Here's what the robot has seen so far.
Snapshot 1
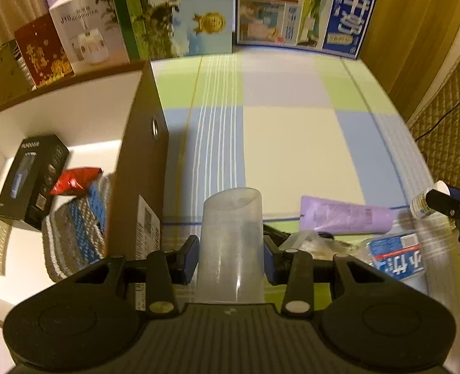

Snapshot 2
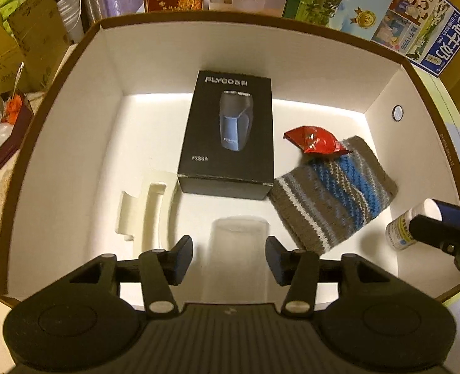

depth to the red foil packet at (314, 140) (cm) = 20
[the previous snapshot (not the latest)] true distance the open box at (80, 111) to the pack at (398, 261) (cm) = 39
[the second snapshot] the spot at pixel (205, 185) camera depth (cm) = 20
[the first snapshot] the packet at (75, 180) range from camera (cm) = 21
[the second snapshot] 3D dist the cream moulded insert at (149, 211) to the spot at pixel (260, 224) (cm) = 10
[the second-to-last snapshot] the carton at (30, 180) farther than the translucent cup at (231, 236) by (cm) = 8
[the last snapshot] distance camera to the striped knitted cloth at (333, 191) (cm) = 21
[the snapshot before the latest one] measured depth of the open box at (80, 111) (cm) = 23
